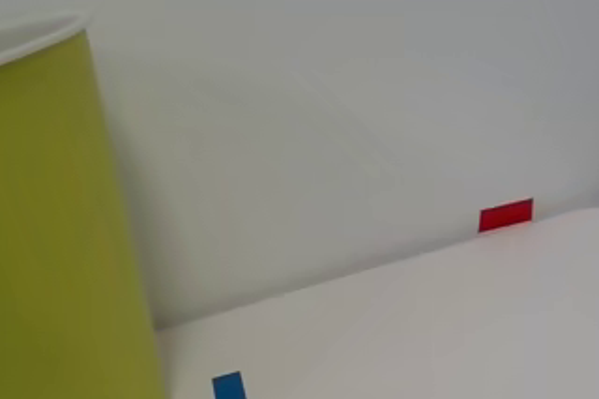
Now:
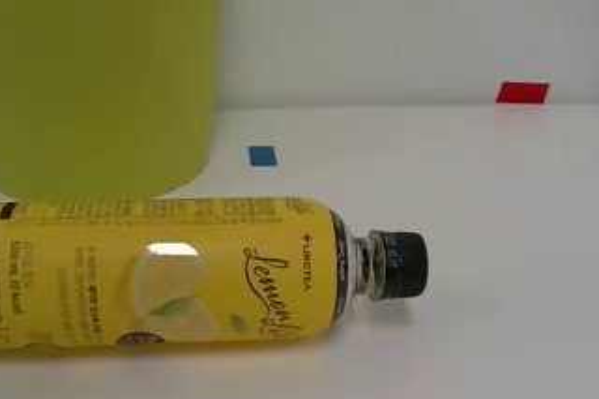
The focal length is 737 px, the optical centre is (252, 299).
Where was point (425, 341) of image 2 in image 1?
out of view
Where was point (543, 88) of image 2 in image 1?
[527, 205]
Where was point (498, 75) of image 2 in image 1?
[474, 206]
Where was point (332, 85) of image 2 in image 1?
[292, 265]
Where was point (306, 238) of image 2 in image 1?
out of view
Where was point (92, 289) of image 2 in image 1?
out of view
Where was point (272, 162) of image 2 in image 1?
[241, 398]
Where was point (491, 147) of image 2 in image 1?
[485, 308]
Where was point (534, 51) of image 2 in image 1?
[505, 172]
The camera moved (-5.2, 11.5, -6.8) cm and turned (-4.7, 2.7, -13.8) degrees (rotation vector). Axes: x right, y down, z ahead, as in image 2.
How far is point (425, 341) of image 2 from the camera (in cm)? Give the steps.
Same point in image 1: out of view, so can't triangulate
Depth by eye: about 34.4 cm
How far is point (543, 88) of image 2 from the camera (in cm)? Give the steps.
Same point in image 1: (527, 205)
Lens distortion: small
Corrected for the turn = (527, 205) rotated by (4.7, -2.7, 13.8) degrees = (512, 210)
Disparity in y = 210 - 88 = 122 px
Pixels from centre = 210 - 299 = -89 px
Depth = (focal length * move down - pixels from centre * move ahead) / disparity = (737 * 11.5 - (-89) * (-6.8)) / 122 = (8475.5 - 605.2) / 122 = 7870.3 / 122 = 64.5 cm
